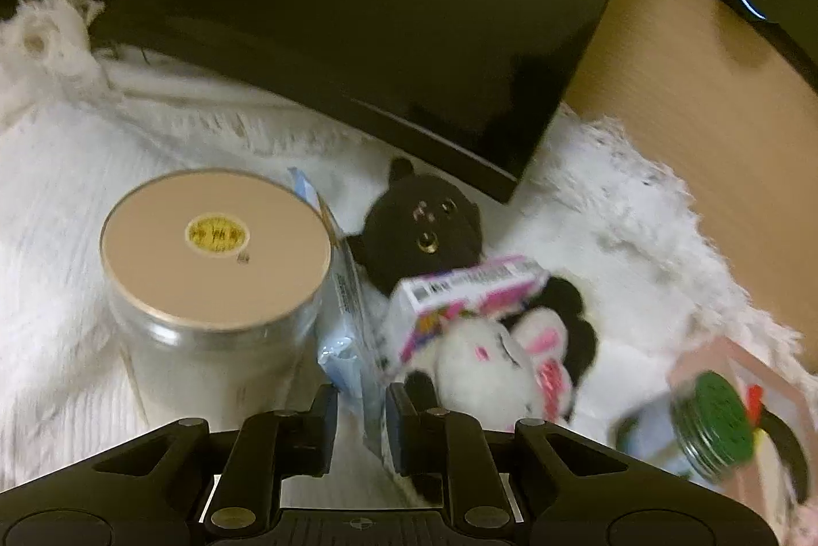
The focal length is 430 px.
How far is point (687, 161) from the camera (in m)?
0.273
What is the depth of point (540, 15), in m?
0.171
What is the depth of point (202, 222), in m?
0.127
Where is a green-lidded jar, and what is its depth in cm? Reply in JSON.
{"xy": [695, 432], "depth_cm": 16.9}
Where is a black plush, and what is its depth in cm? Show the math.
Location: (423, 226)
Edges: (369, 210), (467, 266)
Span in the image = sqrt((467 - 369)**2 + (266 - 210)**2) = 113 px
Physical span ~ 6.0 cm
Depth = focal length * physical span / span in the image = 430 * 6.0 / 113 = 22.8 cm
